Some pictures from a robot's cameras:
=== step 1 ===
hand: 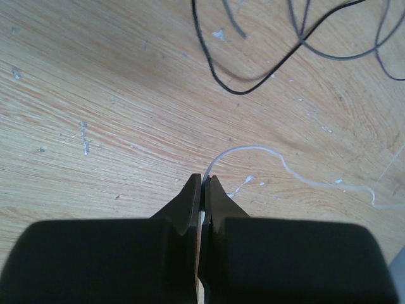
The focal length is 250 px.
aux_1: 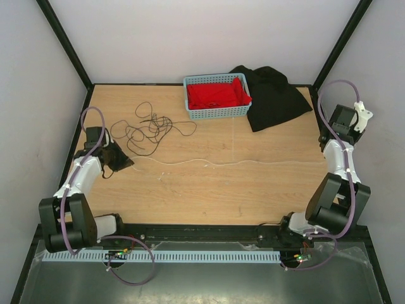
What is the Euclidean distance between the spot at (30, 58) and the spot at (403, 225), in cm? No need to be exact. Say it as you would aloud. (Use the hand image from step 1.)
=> eighty centimetres
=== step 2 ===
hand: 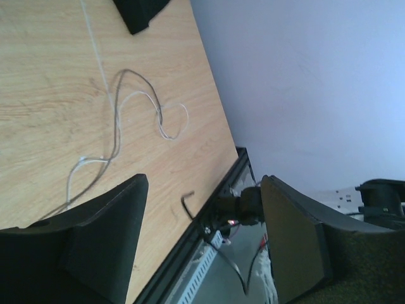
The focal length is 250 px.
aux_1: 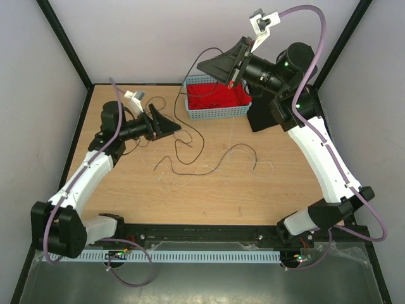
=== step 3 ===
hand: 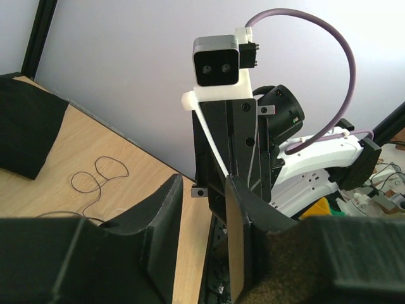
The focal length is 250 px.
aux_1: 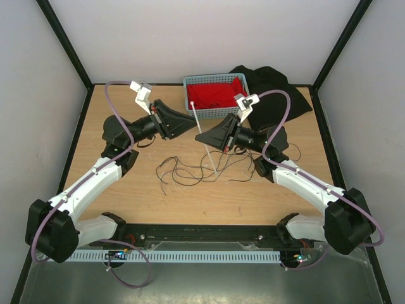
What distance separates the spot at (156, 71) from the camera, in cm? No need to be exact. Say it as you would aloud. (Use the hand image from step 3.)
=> seventy-six centimetres
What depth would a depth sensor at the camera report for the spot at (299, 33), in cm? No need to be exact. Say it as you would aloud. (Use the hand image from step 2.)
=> sixty-nine centimetres
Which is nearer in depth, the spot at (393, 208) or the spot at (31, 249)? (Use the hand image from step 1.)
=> the spot at (31, 249)
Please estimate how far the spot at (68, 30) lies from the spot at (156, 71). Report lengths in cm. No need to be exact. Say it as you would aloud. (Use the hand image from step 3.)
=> twenty-nine centimetres
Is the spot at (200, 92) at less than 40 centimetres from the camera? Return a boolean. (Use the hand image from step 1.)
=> true
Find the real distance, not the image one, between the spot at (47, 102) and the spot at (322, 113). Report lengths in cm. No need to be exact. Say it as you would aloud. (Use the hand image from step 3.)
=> seventy-nine centimetres
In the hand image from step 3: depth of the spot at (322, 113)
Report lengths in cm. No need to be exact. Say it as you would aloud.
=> seventy-four centimetres
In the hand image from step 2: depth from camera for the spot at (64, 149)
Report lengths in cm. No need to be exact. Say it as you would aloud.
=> thirty-five centimetres
